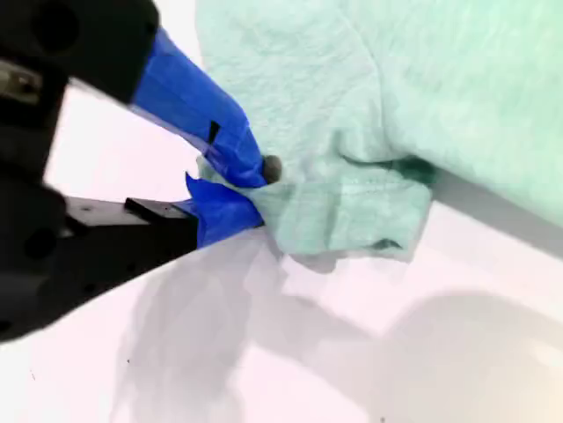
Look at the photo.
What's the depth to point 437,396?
Approximately 8.0 cm.
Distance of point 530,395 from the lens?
Approximately 6.8 cm.
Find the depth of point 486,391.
Approximately 7.3 cm.
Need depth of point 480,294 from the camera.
Approximately 7.6 cm.
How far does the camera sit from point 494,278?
Approximately 7.5 cm.
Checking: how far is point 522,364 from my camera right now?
Approximately 7.0 cm.
